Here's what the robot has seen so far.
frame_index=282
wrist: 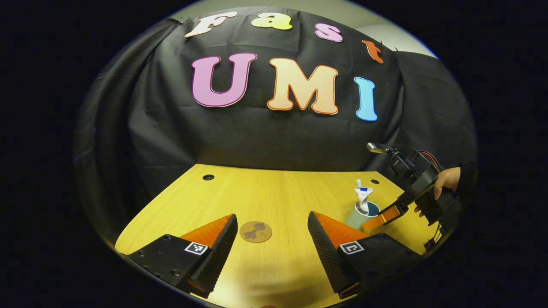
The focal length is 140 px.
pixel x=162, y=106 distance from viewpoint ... 49 cm
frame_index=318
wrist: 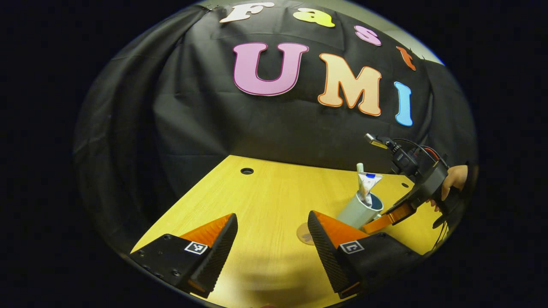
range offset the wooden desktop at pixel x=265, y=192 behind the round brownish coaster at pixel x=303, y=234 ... 16 cm
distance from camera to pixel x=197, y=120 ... 57 cm
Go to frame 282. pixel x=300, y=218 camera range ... 38 cm
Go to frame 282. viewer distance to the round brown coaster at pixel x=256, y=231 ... 32 cm
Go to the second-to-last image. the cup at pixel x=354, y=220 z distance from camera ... 28 cm
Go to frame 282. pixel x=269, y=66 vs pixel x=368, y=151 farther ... pixel x=368, y=151
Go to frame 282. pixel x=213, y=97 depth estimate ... 53 cm
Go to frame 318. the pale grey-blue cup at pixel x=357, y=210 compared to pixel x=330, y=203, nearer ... the pale grey-blue cup at pixel x=357, y=210
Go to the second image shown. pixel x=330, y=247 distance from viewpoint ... 7 cm
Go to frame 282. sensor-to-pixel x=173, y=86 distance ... 47 cm
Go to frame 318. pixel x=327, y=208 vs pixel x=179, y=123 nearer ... pixel x=327, y=208
